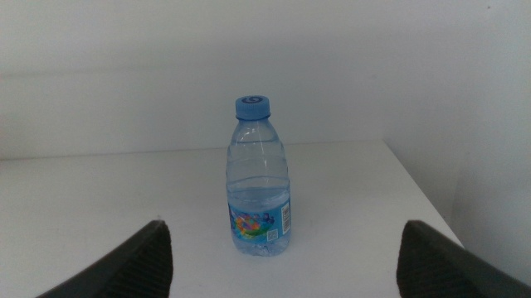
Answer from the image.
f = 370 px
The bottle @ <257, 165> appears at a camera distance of 35.7 centimetres.
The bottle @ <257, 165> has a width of 6.1 centimetres.
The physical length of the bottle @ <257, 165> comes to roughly 16.6 centimetres.
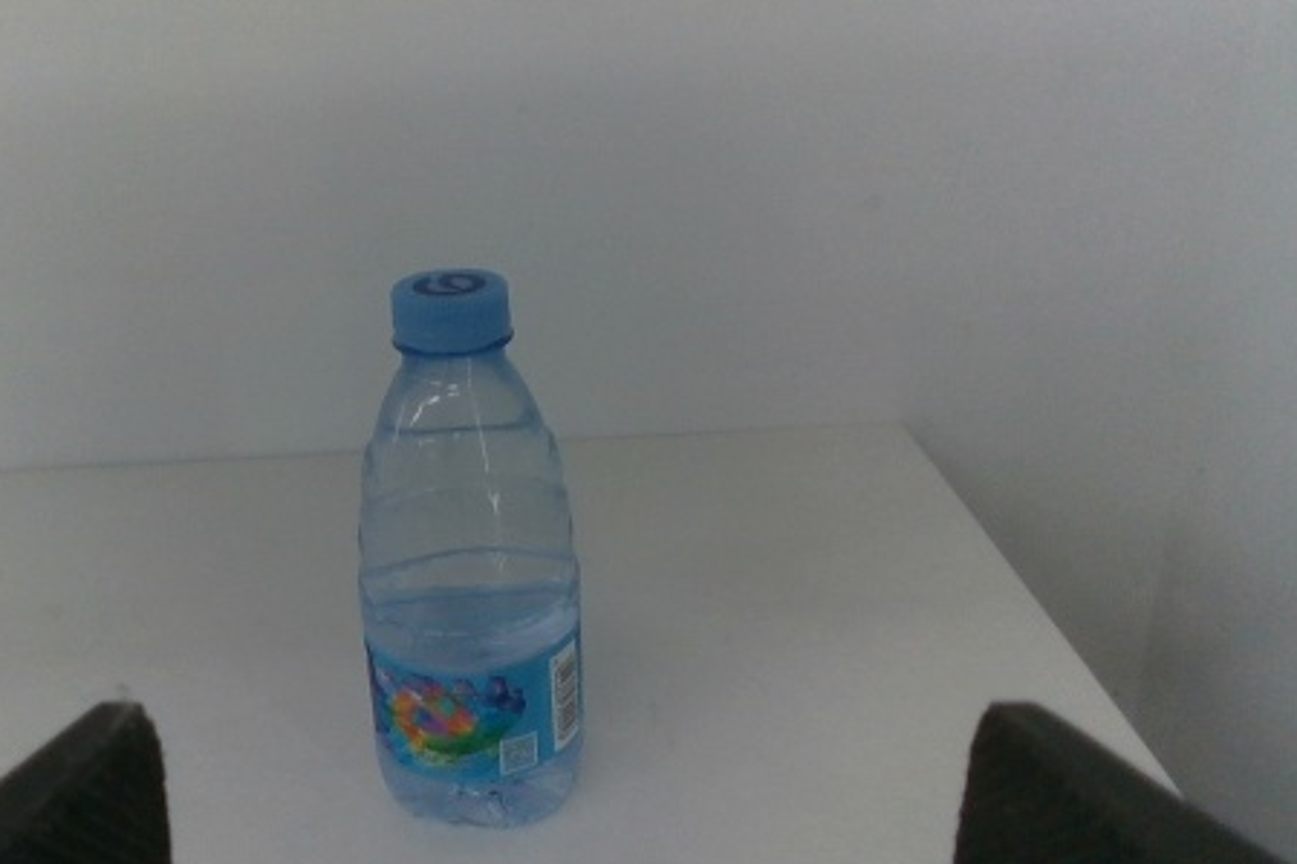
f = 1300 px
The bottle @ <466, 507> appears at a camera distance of 35.8 centimetres.
